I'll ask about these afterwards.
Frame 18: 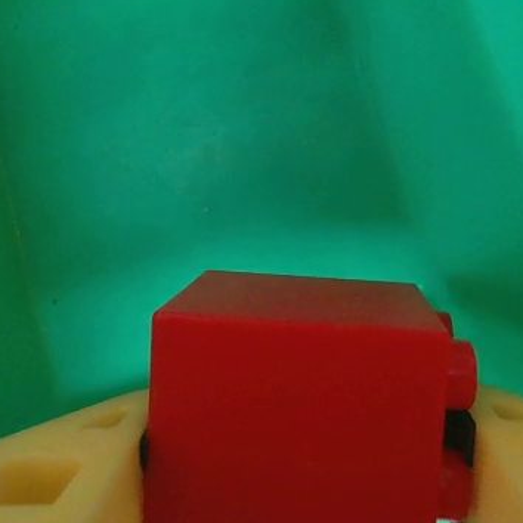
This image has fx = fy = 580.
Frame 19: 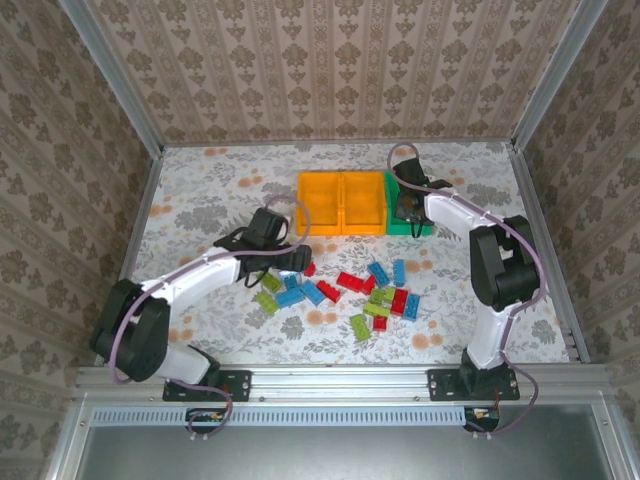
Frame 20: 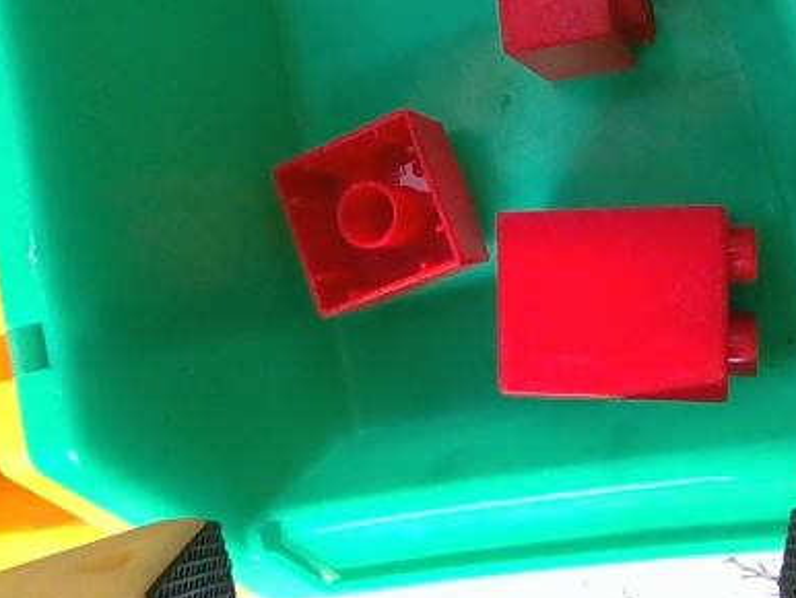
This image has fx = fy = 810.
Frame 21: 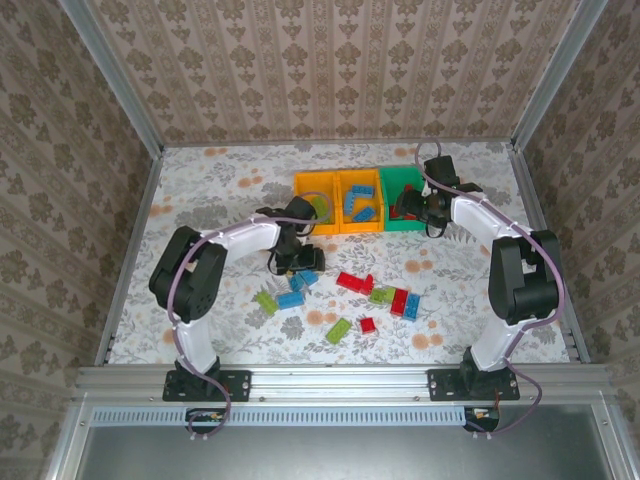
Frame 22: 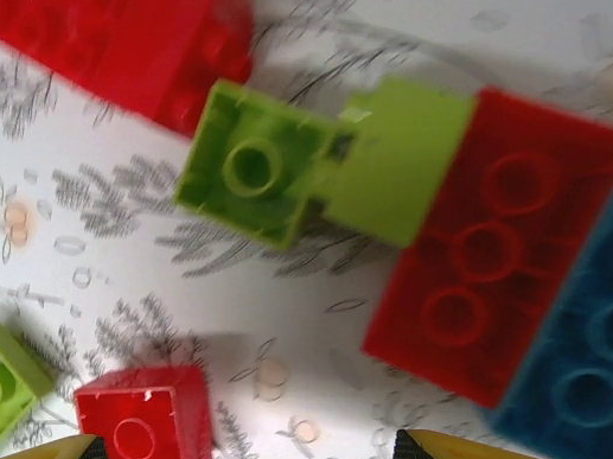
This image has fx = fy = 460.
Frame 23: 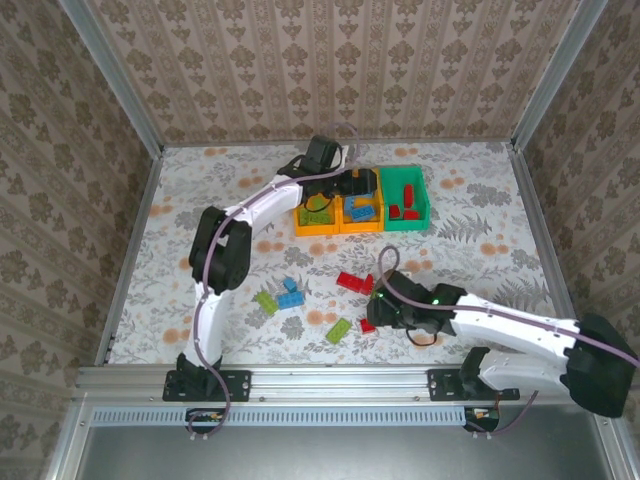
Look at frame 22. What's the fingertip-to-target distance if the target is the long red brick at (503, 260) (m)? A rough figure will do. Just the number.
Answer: 0.07
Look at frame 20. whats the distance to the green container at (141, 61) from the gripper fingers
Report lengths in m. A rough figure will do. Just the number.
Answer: 0.10
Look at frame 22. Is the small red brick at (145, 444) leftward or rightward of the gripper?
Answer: left
